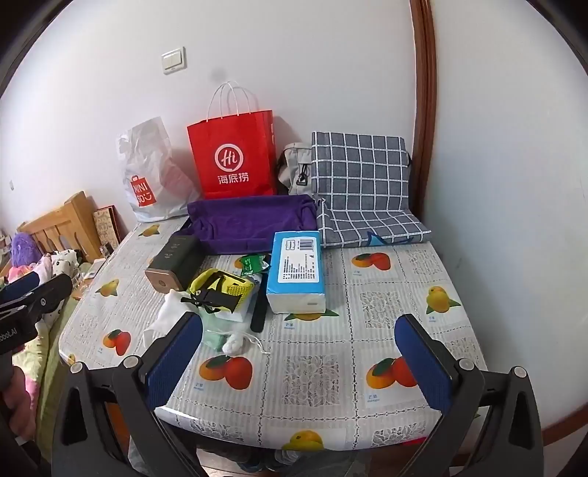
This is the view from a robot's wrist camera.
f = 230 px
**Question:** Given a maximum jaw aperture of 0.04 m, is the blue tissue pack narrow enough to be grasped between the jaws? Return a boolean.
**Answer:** false

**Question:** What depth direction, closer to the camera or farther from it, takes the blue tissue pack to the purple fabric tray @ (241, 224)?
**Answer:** farther

